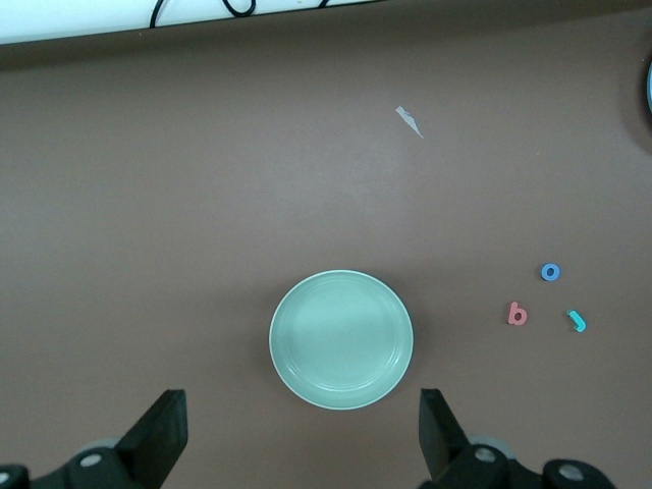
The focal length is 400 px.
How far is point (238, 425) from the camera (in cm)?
58.0
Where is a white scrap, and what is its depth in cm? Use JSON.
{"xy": [401, 111], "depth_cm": 54.3}
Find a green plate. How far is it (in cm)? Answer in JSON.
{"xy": [340, 331], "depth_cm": 56.2}
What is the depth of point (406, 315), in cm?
53.5
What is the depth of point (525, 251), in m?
0.55
